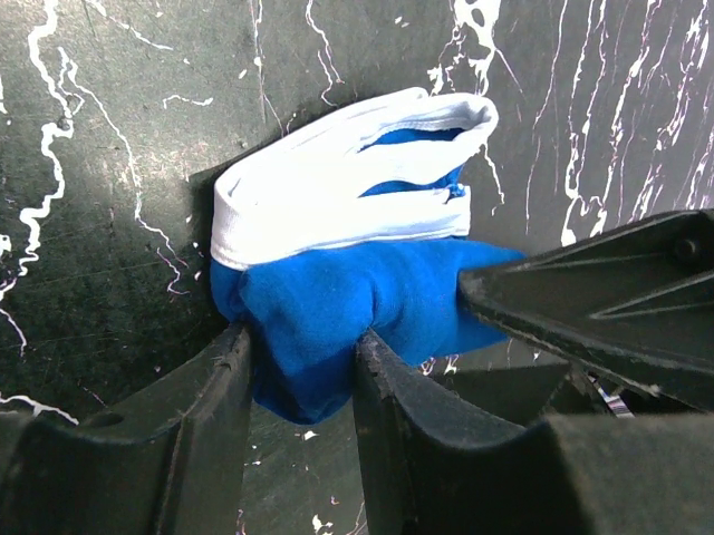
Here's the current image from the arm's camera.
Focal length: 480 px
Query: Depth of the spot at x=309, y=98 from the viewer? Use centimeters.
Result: Maybe 13.9 centimeters.
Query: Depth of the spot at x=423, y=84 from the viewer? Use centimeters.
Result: Maybe 17.2 centimeters.
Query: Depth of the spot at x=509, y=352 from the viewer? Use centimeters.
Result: Maybe 31.2 centimeters.
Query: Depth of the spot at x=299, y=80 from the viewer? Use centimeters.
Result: Maybe 13.4 centimeters.
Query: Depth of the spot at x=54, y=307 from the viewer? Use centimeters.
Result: Maybe 10.6 centimeters.
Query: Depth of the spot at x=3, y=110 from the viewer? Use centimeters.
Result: Maybe 8.7 centimeters.
